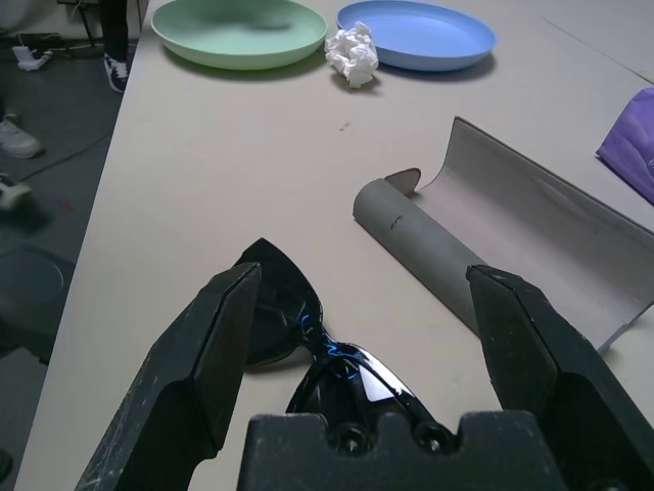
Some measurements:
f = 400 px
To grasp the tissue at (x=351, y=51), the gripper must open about 1.7 in.
